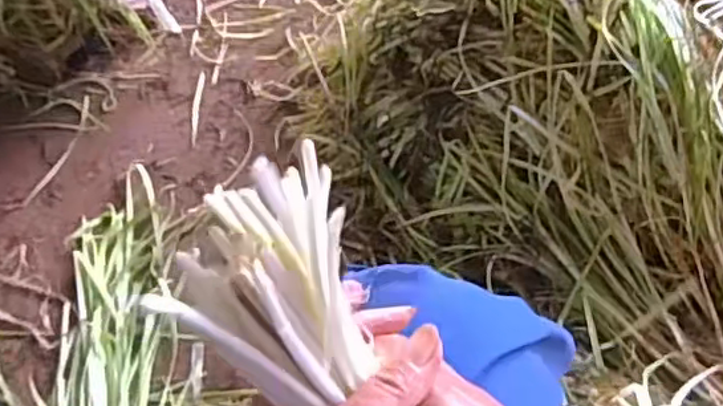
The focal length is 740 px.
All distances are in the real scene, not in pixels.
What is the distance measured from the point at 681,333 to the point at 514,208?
0.224 m

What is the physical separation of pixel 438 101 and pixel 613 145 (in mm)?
232

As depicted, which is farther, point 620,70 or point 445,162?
point 445,162

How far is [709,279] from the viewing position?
709 millimetres

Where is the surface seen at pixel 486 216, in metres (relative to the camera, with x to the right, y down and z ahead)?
(0.143, 0.016, 0.833)

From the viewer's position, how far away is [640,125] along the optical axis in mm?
730

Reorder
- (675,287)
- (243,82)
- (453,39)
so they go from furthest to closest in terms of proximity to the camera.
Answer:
(243,82) > (453,39) > (675,287)

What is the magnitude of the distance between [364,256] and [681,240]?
39.9cm

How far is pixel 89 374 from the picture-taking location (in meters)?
0.932

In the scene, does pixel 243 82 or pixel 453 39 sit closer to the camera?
pixel 453 39

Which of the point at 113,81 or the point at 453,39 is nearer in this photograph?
the point at 453,39

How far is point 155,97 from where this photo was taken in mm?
1195

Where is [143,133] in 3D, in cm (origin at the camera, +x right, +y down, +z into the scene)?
(-30.9, -10.2, 116.2)

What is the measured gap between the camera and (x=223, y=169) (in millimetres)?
1089

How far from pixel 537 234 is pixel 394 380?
20.37 inches

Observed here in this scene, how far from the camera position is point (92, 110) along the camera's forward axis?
3.927 feet

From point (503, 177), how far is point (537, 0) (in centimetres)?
19.7

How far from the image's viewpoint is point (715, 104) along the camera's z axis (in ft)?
2.270

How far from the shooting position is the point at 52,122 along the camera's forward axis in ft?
3.961

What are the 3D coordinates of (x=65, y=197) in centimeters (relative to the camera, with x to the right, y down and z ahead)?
(-39.7, -0.8, 111.1)

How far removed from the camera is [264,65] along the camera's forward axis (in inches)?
46.45

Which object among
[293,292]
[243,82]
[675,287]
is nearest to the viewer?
[293,292]

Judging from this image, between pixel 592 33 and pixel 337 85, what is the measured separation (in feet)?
1.286
